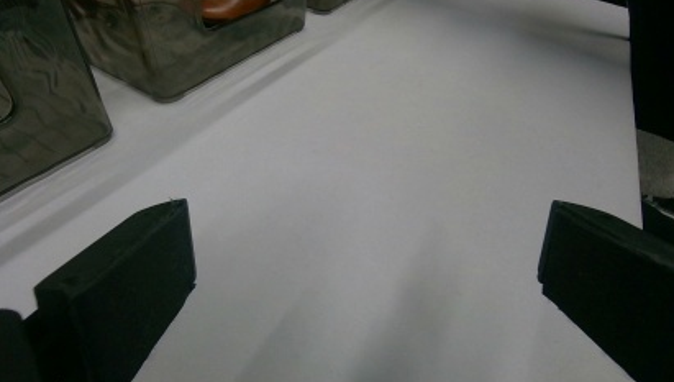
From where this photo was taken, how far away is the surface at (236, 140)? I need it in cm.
19.8 cm

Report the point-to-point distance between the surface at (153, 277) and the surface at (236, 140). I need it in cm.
13.5 cm

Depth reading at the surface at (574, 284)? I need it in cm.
7.5 cm

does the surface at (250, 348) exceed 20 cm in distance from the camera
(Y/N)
N

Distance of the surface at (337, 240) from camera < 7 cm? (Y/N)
N

